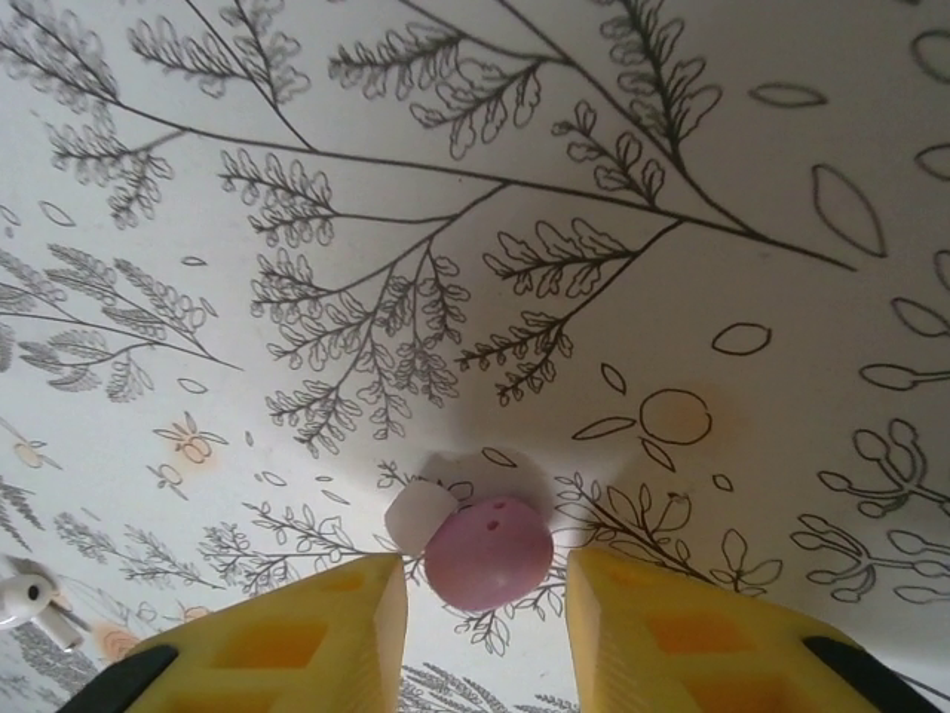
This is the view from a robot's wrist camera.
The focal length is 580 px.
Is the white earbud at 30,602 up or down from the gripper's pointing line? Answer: You'd move down.
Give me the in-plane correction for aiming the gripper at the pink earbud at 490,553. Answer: Go 0.000 metres right and 0.007 metres up.
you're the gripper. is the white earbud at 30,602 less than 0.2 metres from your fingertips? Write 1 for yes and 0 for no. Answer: 1
